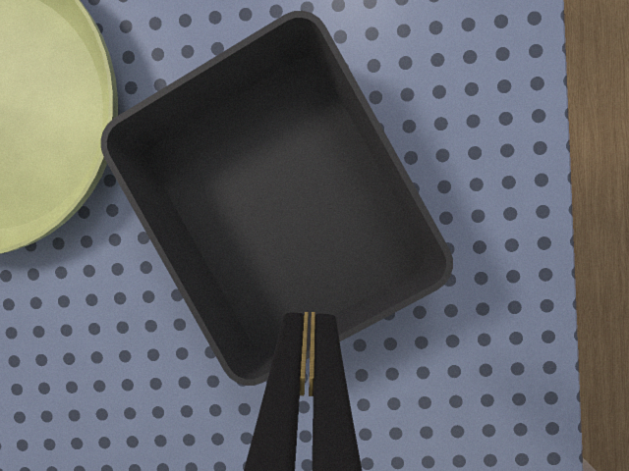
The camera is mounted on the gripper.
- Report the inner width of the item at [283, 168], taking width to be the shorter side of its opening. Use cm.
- approx. 12.0cm
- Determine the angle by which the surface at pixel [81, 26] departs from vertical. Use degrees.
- approx. 62°
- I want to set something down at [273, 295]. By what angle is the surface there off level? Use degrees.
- approx. 0°
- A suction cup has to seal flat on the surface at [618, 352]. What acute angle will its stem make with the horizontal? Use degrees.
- approx. 90°
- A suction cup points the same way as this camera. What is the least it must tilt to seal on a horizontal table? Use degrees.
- approx. 4°
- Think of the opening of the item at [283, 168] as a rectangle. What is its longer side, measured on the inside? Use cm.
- approx. 14.5cm
